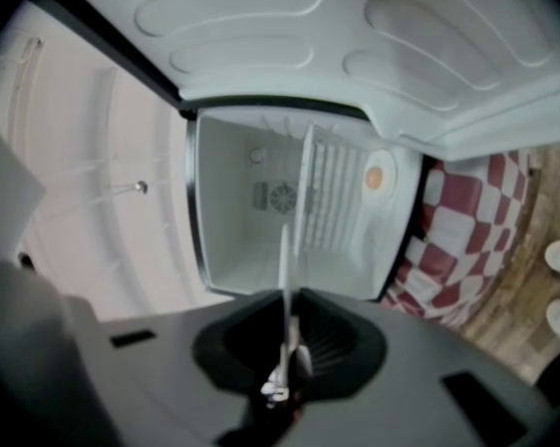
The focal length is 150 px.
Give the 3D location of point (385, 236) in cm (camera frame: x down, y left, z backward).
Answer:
(3.1, -24.4, -30.3)

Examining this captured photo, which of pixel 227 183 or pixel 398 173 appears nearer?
pixel 398 173

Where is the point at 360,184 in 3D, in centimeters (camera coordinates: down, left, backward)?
(-11.8, -24.6, -41.6)

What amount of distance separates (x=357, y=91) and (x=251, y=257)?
1.465ft

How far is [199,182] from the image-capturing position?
25.0cm

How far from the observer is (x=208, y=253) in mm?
310

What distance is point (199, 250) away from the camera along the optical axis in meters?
0.299

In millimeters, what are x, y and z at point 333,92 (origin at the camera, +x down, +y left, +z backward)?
(-142, -56, -125)

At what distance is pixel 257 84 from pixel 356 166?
372 millimetres

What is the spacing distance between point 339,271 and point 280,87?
0.436 m

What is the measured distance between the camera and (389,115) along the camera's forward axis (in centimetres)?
12.1

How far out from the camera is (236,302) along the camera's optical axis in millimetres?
83

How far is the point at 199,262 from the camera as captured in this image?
0.310 m

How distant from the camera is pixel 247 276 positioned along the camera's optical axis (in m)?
0.373

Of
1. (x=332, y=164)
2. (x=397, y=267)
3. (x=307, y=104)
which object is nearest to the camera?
(x=307, y=104)

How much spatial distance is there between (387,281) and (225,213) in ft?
1.417

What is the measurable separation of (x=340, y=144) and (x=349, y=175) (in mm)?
96

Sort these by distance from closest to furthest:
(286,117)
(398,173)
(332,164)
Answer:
(286,117) < (398,173) < (332,164)

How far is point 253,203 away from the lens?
47.1 cm

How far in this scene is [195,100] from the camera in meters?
0.152

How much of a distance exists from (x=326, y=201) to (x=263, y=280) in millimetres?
292

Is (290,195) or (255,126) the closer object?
(255,126)

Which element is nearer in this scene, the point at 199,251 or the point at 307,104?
the point at 307,104
